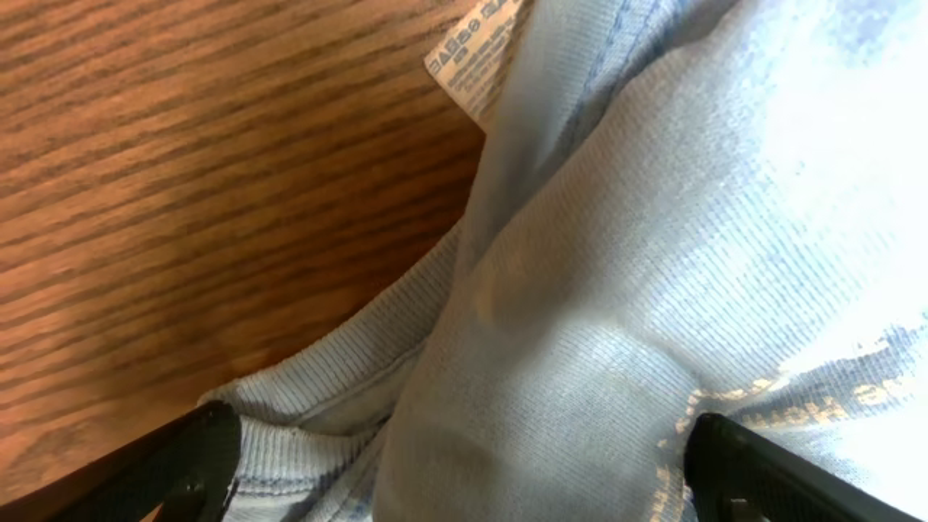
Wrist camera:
jaw tip to the neck label at 479,42 distance: 3 in
